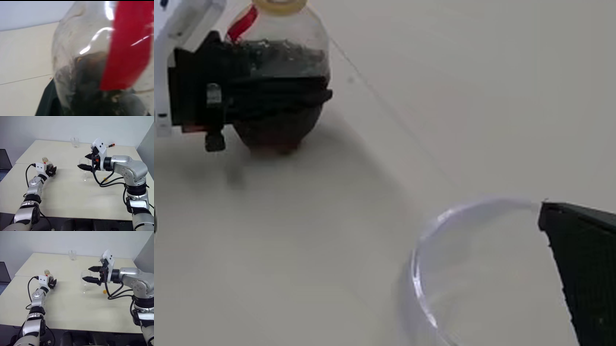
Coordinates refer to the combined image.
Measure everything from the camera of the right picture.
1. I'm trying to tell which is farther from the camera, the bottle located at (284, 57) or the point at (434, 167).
the point at (434, 167)
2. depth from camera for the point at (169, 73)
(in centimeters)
~32.8 centimeters
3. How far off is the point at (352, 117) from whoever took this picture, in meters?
~0.455 meters
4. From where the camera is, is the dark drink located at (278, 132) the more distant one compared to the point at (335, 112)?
no
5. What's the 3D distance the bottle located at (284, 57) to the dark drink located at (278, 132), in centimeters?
~5.6 centimeters
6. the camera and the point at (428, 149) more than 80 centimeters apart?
no
